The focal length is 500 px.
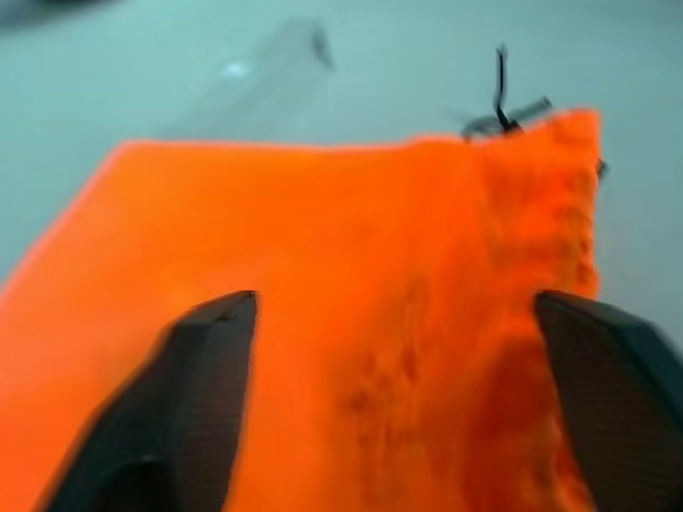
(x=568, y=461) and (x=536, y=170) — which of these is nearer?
(x=568, y=461)

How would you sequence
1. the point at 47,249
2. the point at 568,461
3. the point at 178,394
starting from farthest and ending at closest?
1. the point at 47,249
2. the point at 568,461
3. the point at 178,394

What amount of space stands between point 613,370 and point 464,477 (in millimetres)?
38

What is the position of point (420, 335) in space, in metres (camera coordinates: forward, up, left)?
(0.122, -0.020, -0.019)

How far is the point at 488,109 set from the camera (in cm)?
20.4

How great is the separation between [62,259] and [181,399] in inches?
5.92

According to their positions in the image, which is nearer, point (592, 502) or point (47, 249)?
point (592, 502)

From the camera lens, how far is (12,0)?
38.2cm

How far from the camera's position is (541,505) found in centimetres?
8.8

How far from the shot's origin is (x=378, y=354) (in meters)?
0.124

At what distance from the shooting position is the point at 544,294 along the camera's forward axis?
0.093 meters

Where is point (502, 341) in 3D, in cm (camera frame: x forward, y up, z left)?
(10.5, -1.8, -3.4)

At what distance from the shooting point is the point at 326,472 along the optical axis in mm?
113

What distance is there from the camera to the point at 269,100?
0.238 metres

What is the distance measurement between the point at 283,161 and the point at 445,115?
2.70 inches

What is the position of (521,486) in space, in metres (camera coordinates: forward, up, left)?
(0.090, -0.043, -0.033)

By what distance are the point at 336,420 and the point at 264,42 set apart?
22.2 cm

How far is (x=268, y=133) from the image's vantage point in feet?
0.725

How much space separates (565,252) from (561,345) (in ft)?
0.133

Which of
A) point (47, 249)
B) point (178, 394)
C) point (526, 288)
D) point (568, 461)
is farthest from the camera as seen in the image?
point (47, 249)

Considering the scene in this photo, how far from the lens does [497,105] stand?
20.5 centimetres

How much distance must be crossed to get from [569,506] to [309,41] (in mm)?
246

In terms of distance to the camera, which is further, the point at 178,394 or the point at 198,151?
the point at 198,151
